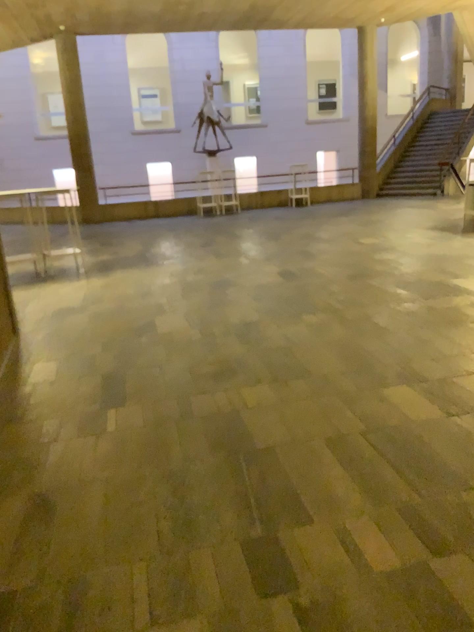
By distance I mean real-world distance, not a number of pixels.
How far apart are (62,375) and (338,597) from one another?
2641 millimetres

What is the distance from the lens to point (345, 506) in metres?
2.18

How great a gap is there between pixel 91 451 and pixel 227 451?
2.32ft

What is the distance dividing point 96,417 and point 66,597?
1367 mm

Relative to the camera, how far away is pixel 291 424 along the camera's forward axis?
2875mm

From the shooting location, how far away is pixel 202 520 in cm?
215

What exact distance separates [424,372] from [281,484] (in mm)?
1526

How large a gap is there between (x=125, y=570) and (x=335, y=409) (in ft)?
4.93

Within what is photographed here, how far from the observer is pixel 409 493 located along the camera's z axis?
2.22 meters

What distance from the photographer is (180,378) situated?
3.60 meters

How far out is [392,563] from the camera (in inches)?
73.1

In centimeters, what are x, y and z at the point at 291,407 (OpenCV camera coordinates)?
(32, 57, 307)

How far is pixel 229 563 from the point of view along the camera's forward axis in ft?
6.28

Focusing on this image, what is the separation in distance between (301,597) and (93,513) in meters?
0.96

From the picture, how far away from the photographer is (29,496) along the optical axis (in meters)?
2.41

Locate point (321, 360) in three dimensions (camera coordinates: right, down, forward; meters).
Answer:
(0.60, 0.36, 3.75)

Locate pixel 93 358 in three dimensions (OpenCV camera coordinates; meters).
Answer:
(-1.10, 0.38, 4.10)

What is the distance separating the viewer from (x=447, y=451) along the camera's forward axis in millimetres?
2520
